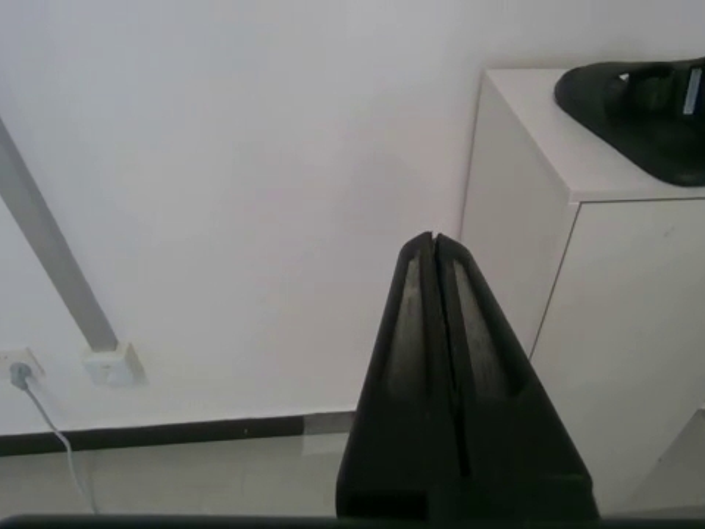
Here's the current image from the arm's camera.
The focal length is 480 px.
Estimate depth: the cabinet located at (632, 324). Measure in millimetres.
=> 403 mm.
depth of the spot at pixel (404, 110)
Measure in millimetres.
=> 572 mm.
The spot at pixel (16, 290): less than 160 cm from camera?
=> Yep.
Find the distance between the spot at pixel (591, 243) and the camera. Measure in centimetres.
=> 34.1 cm.
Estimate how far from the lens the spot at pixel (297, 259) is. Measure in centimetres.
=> 71.2 cm.
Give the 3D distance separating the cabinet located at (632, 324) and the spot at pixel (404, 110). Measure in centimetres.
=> 34.5 cm.
